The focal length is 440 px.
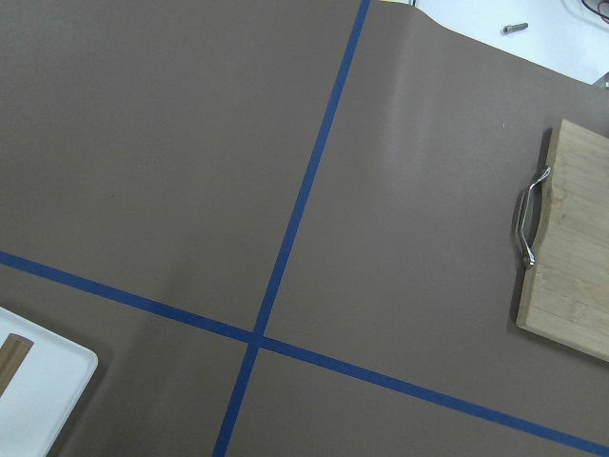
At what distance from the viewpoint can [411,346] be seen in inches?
16.26

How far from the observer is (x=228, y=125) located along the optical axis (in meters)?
0.438

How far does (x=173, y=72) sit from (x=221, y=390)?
307 millimetres

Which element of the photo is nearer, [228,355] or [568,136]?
[228,355]

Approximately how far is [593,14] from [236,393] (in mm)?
784

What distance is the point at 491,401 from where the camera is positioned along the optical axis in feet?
1.354

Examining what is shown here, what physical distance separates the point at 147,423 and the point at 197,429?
1.61 inches

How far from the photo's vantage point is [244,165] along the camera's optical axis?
430 millimetres

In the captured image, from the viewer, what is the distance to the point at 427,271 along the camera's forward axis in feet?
1.424

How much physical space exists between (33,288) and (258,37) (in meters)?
0.324

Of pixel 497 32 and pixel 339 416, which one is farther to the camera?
pixel 497 32

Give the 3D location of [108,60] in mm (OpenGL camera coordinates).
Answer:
(-192, 167, -434)

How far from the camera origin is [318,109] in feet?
1.506

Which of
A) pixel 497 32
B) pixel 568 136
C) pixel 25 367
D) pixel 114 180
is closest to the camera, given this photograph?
pixel 25 367

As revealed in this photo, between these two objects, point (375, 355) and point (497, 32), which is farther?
point (497, 32)

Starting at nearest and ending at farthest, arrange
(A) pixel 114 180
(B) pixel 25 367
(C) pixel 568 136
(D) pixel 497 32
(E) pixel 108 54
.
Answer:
(B) pixel 25 367 < (A) pixel 114 180 < (E) pixel 108 54 < (C) pixel 568 136 < (D) pixel 497 32

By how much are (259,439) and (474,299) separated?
24.0 cm

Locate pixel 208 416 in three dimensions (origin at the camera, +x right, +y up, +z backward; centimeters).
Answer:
(-8.0, -15.5, -37.0)

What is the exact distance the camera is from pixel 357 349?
40.4 centimetres

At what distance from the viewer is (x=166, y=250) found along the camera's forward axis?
1.303 feet

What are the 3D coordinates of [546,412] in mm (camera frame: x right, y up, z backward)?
(230, -173, -419)

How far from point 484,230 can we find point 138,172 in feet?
1.138

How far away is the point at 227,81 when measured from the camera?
0.450 m
